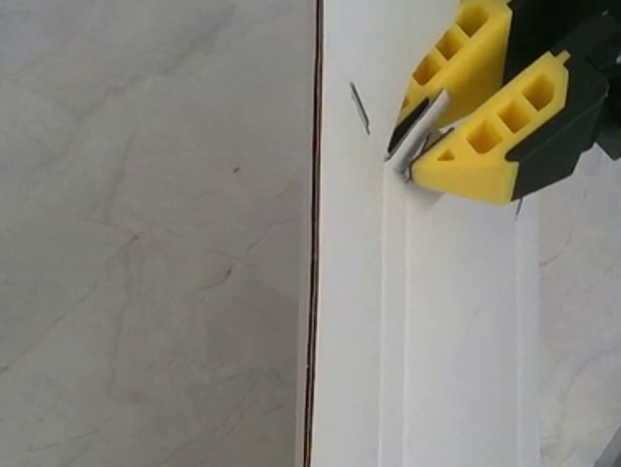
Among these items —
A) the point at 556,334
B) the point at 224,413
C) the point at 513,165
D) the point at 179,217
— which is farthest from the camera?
the point at 556,334

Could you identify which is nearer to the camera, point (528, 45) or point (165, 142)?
point (528, 45)

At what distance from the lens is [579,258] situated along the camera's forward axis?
1.624 ft

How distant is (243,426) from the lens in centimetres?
32.3

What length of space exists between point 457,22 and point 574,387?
0.288 metres

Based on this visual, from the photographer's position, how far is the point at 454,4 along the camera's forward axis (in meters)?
0.253

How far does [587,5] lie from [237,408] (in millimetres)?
235

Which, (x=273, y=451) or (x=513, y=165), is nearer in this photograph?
(x=513, y=165)

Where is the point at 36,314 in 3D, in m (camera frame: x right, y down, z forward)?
(-0.132, 0.039, 0.306)

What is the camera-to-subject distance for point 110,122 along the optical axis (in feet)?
1.236

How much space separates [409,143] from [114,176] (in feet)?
0.608

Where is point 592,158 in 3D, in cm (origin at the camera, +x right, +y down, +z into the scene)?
(24.2, -6.3, 56.3)

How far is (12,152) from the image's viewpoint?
0.342 meters

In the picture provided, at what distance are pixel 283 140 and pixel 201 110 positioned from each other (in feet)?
0.182

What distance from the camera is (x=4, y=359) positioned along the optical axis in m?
0.291

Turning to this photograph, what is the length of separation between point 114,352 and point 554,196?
1.199ft

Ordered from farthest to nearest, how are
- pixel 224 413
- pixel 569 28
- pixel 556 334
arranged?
pixel 556 334 > pixel 224 413 > pixel 569 28

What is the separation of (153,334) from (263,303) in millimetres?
66

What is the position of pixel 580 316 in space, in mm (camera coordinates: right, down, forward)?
(197, 61, 466)

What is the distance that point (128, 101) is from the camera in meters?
0.389

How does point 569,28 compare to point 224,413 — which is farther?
point 224,413

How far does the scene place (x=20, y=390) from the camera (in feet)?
0.941

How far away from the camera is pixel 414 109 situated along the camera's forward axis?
244mm
